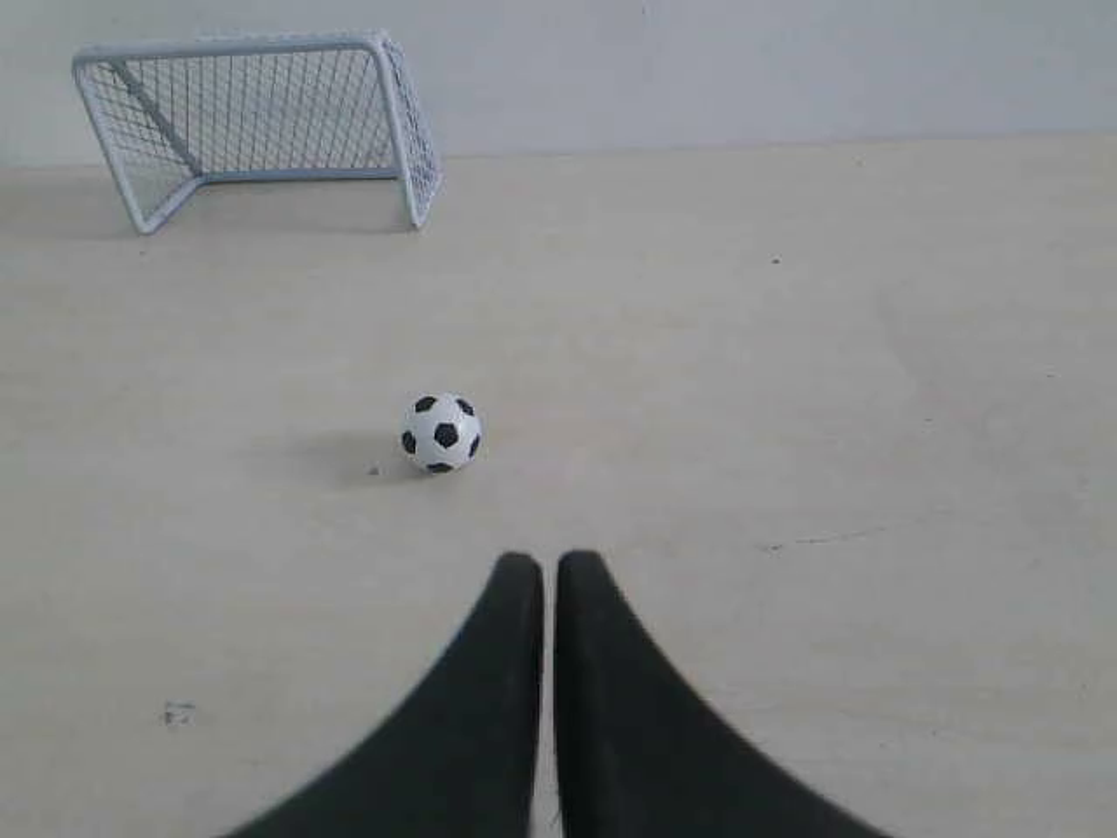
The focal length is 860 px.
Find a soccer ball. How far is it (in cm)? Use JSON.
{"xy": [440, 437], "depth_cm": 37.3}
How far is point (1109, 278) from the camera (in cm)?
48.3
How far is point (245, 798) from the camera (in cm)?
27.8
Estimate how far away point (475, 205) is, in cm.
63.2
